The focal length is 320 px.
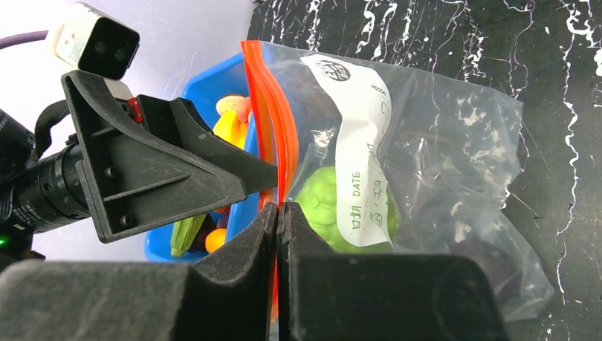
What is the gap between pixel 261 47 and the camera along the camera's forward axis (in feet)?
0.622

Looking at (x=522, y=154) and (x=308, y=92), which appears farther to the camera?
(x=522, y=154)

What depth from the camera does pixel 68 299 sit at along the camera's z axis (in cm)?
3.1

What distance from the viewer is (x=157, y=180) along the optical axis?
188mm

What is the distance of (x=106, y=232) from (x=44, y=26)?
1.993 feet

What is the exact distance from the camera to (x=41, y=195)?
229mm

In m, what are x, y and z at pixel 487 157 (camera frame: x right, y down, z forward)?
(0.203, -0.014, 0.350)

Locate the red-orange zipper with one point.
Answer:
[267, 101]

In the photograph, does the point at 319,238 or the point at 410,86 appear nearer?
the point at 319,238

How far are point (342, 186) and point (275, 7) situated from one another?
29.04 inches

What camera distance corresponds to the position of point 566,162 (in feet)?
1.011

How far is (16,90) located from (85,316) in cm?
71.9

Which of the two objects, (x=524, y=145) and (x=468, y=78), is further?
(x=468, y=78)

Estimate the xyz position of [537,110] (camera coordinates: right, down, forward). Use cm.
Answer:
(24.7, -6.3, 33.6)

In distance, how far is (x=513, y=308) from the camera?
30.7 centimetres

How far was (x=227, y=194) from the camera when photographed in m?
0.183

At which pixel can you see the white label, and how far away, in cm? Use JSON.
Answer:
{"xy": [357, 160], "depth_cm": 17.3}

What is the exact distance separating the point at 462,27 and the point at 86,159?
1.471 feet

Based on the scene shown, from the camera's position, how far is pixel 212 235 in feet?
1.970
